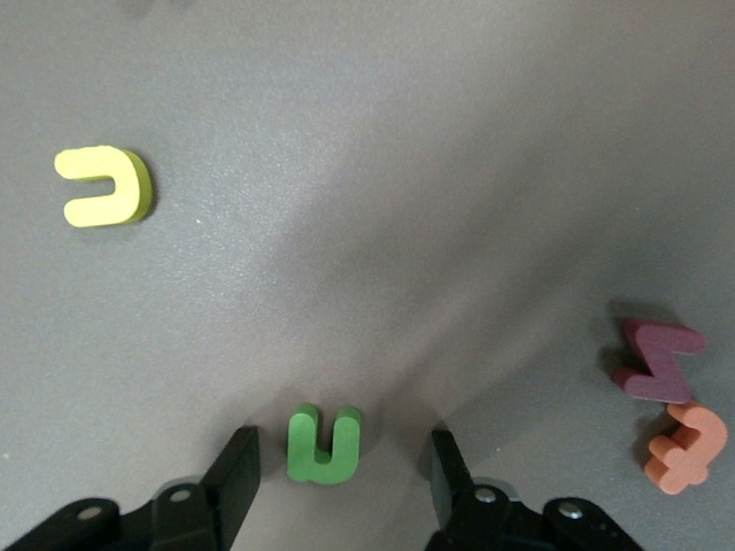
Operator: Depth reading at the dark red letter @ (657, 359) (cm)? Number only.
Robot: 13.7
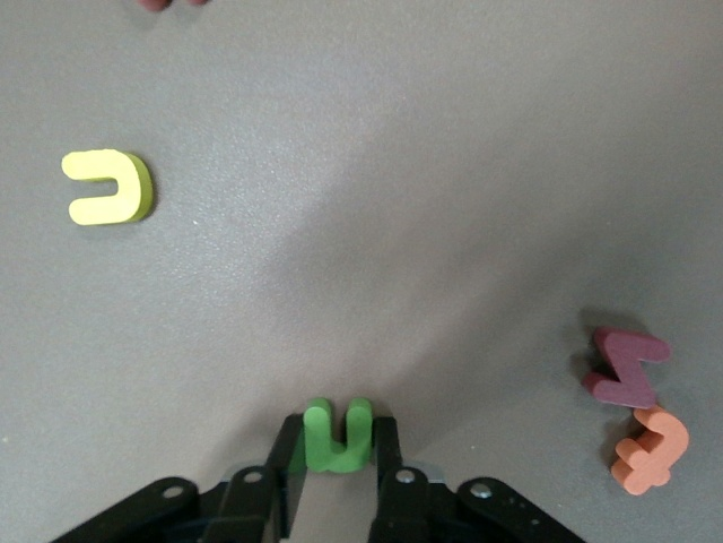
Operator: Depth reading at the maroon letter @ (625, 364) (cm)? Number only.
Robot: 14.3
